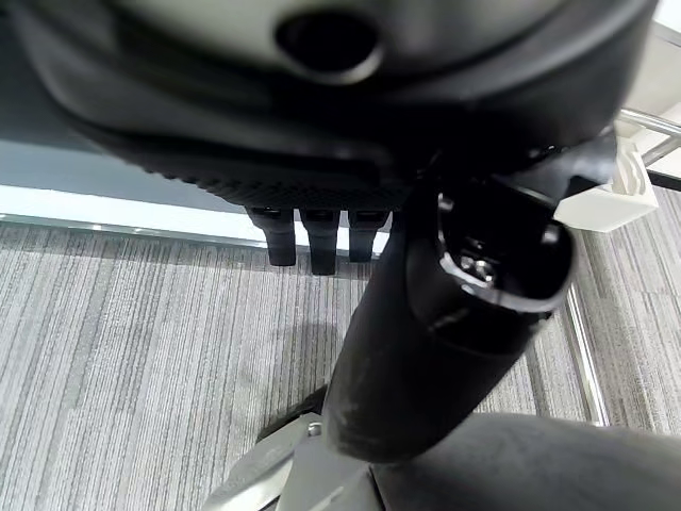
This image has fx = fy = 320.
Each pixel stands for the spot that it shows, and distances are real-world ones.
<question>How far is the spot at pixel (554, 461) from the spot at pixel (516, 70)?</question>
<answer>Looks like 90 millimetres.</answer>
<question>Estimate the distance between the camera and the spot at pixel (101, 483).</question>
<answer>Looks like 452 millimetres.</answer>
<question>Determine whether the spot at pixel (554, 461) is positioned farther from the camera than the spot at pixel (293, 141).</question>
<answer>Yes.</answer>
